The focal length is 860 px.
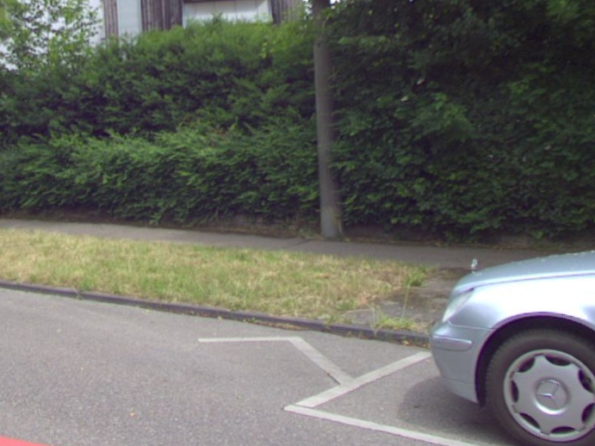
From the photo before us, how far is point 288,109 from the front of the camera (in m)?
13.5

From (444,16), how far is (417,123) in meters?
1.56

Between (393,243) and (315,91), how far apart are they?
2.30 m

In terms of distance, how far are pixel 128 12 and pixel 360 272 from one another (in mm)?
16816

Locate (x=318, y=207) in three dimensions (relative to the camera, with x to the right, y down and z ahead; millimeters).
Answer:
(276, -229, 13472)

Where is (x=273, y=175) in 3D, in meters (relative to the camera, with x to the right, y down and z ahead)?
(-0.38, -0.71, 13.26)

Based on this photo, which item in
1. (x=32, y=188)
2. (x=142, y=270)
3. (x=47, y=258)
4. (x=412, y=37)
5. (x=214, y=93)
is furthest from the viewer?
(x=32, y=188)

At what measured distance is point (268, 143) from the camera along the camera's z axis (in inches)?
522

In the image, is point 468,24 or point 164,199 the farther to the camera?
point 164,199

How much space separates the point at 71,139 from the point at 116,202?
1.78 metres

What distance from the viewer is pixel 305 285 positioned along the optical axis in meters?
8.83

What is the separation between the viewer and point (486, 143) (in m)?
11.7

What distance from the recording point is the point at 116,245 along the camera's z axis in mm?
11308

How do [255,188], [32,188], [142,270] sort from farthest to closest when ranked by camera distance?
1. [32,188]
2. [255,188]
3. [142,270]

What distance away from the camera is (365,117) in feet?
40.2

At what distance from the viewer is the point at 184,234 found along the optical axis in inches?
540

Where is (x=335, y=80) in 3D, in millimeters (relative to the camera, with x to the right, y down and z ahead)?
(517, -1996, 12662)

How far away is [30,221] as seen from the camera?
1598 cm

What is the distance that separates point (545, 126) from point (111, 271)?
546 cm

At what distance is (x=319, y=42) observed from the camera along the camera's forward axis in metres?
11.9

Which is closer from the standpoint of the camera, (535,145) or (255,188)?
(535,145)

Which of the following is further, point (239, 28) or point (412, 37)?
point (239, 28)

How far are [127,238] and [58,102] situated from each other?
4.38 metres
